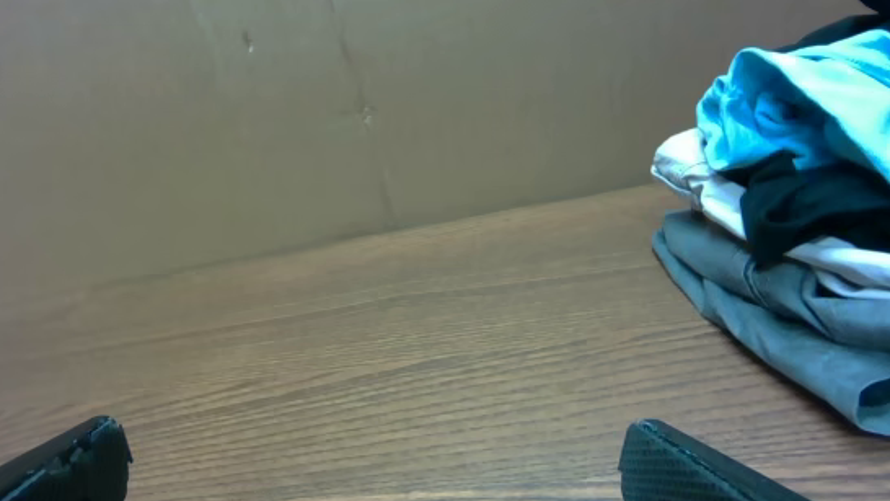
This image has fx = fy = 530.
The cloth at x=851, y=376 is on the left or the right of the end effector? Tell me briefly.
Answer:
I'm going with right.
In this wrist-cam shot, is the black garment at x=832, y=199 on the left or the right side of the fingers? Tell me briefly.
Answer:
Should be right.
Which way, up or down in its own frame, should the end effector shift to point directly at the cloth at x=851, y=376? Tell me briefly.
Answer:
Shift down.
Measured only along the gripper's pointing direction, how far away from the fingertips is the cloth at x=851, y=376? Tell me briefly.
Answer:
Something like 141 mm.
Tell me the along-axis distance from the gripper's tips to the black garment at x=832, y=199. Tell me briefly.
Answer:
Approx. 197 mm.
